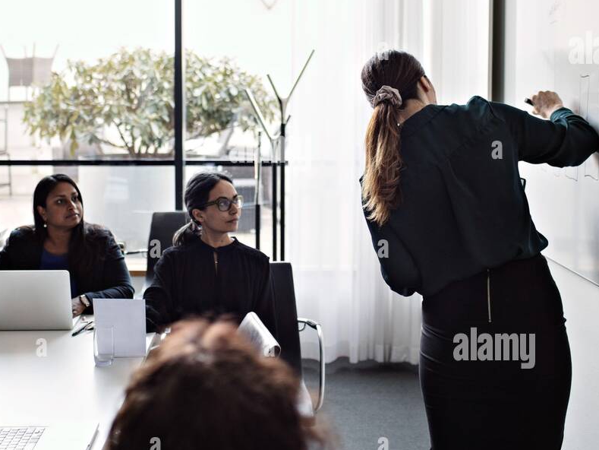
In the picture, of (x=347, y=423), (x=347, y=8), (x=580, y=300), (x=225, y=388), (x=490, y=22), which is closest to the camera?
(x=225, y=388)

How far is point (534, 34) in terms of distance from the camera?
270 cm

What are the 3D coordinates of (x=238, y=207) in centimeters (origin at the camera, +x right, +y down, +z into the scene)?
(-24, -7, 312)

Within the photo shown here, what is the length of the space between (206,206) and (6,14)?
2660mm

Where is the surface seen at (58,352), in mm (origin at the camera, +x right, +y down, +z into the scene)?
(-777, 410, 2627)

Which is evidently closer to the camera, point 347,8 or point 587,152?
point 587,152

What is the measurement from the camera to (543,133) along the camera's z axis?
210 centimetres

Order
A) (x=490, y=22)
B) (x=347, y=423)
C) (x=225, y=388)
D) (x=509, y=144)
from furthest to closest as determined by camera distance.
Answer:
1. (x=347, y=423)
2. (x=490, y=22)
3. (x=509, y=144)
4. (x=225, y=388)

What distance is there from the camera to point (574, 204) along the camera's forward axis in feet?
7.86

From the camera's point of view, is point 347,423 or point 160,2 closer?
point 347,423

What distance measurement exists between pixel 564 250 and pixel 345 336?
8.37 feet

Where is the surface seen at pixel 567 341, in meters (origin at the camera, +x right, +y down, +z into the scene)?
(0.70, 0.30, 2.18)

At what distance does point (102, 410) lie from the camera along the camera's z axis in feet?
7.05

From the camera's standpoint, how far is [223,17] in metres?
4.97

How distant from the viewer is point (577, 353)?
2.52 meters

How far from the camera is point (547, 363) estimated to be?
7.12 ft

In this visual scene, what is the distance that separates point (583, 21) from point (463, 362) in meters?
0.98

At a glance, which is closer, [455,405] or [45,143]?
[455,405]

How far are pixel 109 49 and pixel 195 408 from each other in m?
4.42

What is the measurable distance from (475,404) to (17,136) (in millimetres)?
3725

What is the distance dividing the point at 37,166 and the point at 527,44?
3.31 meters

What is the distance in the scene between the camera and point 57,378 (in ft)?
7.81

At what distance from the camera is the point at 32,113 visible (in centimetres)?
501
